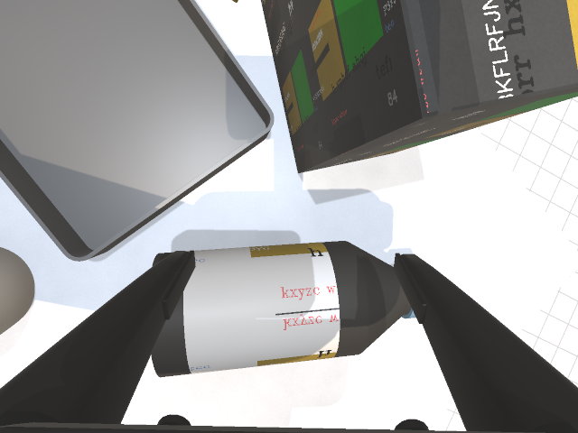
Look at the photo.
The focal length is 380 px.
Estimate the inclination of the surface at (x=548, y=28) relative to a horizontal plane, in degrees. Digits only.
0

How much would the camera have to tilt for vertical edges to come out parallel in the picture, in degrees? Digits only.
81

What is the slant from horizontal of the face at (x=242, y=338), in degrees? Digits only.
13

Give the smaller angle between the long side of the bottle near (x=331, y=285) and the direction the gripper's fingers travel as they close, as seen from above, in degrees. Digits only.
4

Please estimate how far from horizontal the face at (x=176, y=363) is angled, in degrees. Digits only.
33

